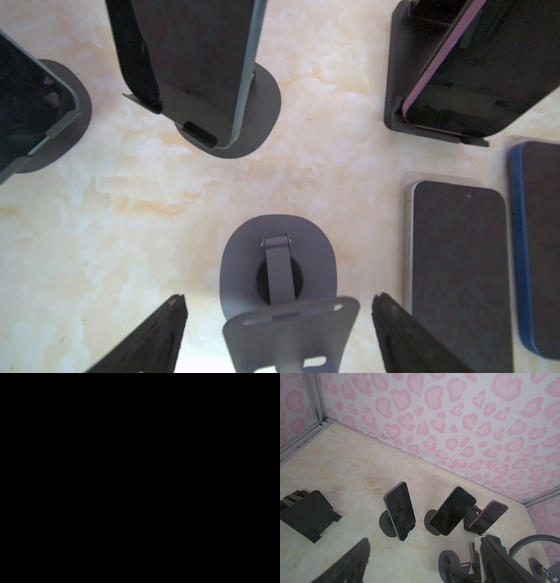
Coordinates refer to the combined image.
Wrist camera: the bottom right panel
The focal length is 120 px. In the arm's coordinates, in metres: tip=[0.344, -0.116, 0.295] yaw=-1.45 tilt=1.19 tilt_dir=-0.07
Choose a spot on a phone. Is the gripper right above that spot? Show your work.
Phone: pixel (400, 509)
Spot straight below the gripper: (377, 569)
Gap right in the image ≈ 0.020 m
Gap up in the image ≈ 0.111 m
Image right, in the arm's axes = (cos(yaw), sin(yaw)) = (cos(-1.45), sin(-1.45)) = (0.121, -0.993)
Image up, in the arm's axes = (-sin(yaw), cos(yaw)) = (0.993, 0.121)
Move = gap right · image right + gap up · image up = 0.020 · (0.121, -0.993) + 0.111 · (0.993, 0.121) = (0.113, -0.006) m
Goal = tip + move = (0.344, -0.116) + (0.113, -0.006) = (0.457, -0.122) m
Distance to move = √(0.113² + (-0.006)²) = 0.113 m
Lined up (within 0.02 m)? 0.113 ≥ 0.02, so no
